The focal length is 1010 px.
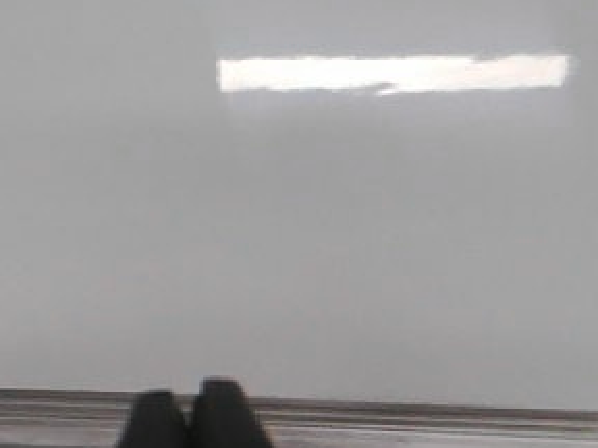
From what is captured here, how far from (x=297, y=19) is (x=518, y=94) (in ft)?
0.21

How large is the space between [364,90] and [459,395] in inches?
3.76

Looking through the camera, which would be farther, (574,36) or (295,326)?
(295,326)

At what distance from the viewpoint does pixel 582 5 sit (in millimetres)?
287

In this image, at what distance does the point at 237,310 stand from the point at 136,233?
0.04 metres

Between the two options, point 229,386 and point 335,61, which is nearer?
point 229,386

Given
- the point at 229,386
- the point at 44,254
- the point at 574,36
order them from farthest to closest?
1. the point at 44,254
2. the point at 574,36
3. the point at 229,386

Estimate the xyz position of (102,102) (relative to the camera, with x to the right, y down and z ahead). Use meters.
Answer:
(-0.059, -0.036, 0.300)

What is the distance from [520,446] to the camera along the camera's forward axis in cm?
31.1

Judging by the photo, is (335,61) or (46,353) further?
(46,353)

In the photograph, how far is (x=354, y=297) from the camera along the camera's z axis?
30.8 centimetres

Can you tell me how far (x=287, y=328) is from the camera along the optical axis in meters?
0.31

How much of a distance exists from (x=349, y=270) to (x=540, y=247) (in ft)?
0.18

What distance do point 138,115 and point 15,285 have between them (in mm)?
67

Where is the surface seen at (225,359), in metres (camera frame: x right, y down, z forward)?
(-0.023, 0.042, 0.313)

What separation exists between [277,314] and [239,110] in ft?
0.21

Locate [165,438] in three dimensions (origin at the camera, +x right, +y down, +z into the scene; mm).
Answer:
(-13, 21, 99)

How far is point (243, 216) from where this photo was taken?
0.30 meters

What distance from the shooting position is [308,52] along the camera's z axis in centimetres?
29.4

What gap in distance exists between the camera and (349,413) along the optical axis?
1.034 ft

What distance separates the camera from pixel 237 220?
0.30 meters

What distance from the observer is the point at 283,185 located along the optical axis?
30.2cm

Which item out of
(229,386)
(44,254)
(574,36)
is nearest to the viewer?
(229,386)
